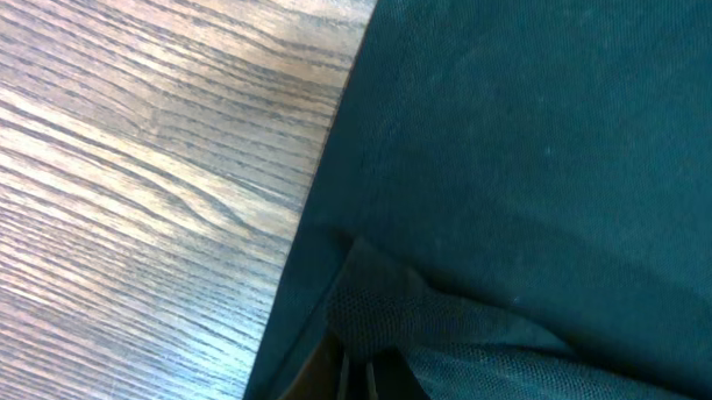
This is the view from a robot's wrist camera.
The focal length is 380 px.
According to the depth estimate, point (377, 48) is 129 millimeters from the camera.
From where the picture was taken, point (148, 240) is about 139 millimeters away.
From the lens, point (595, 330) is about 142 millimeters away.
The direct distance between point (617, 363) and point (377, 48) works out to 149 millimeters.
